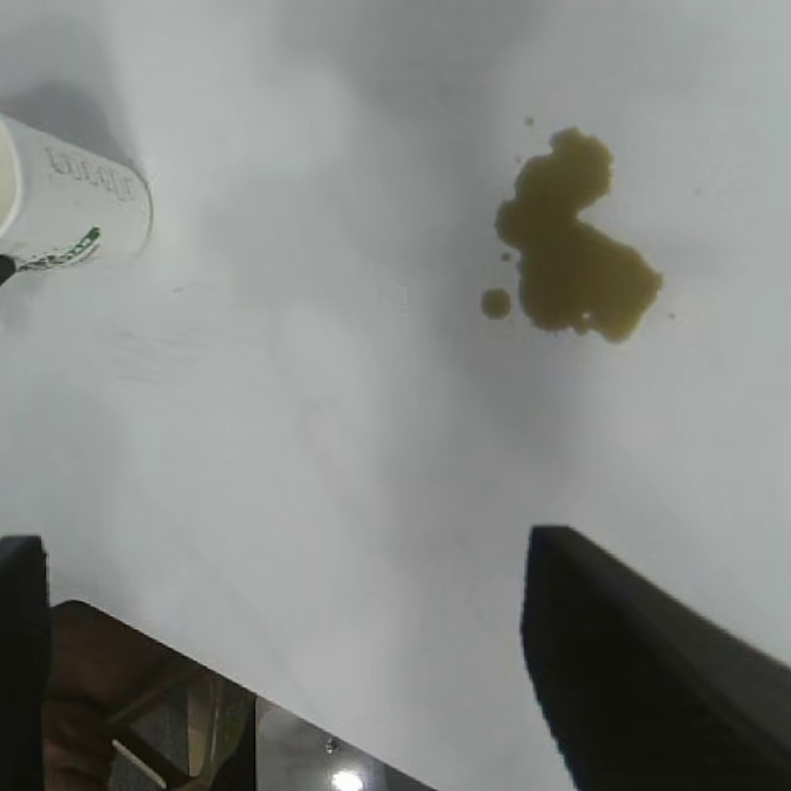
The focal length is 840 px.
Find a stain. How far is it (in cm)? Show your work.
Position in the image: (569, 246)
Edges: (536, 157), (612, 341)
Apparent span = sqrt((612 - 536)^2 + (341 - 157)^2) = 199 px
Real span: about 7.1 cm
Distance = focal length * real span / apparent span = 840 * 7.1 / 199 = 30.0 cm
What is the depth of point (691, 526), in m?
0.291
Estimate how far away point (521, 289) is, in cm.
31.4
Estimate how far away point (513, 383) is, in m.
0.322
